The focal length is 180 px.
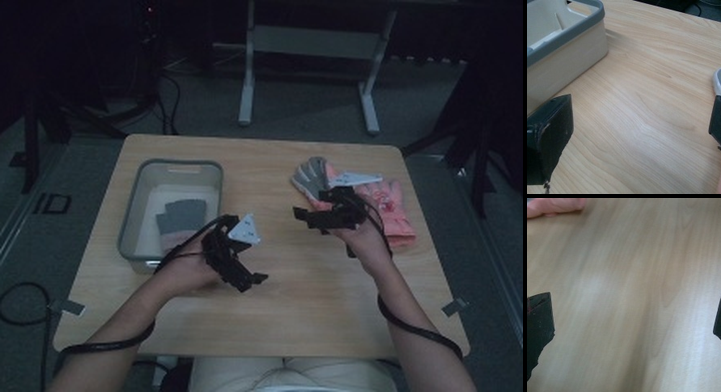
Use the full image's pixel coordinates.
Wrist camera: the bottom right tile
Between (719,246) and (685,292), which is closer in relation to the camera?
(685,292)

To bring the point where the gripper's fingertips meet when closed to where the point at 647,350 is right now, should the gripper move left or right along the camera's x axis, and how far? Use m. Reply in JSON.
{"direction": "right", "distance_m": 0.020}

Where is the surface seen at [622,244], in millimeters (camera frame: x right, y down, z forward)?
(-2, -72, 250)

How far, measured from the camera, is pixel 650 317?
0.202m

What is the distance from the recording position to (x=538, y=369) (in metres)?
0.182

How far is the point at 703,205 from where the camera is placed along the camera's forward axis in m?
0.276

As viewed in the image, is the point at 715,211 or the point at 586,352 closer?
the point at 586,352

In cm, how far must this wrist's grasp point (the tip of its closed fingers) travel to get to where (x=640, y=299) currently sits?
9.9

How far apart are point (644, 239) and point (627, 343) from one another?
0.147 metres

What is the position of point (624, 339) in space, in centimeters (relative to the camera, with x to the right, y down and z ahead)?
(0.0, 4.8, 19.2)

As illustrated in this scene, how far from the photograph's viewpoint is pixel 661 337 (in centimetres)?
19.1

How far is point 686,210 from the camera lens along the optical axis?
0.273m

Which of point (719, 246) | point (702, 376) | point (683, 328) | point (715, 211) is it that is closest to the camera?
point (702, 376)

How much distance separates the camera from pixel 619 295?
215 millimetres

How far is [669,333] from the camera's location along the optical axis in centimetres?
19.3

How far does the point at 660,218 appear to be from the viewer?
0.880 feet

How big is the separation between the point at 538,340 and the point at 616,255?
0.183 meters

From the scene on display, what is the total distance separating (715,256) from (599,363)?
197 millimetres

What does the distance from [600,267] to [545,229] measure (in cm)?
11.9

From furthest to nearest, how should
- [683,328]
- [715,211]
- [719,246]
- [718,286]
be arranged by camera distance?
[715,211], [719,246], [718,286], [683,328]

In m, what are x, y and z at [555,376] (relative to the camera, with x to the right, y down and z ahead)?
(-0.071, 0.085, 0.178)

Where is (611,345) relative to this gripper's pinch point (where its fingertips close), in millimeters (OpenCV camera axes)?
(-19, 47, 76)

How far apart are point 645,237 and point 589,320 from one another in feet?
0.464

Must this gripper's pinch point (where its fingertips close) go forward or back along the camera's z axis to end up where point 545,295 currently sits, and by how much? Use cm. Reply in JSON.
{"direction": "back", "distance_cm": 2.9}

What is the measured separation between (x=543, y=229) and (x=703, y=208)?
25.1cm

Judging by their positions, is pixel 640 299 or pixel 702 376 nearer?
pixel 702 376

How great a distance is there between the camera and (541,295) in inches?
3.29
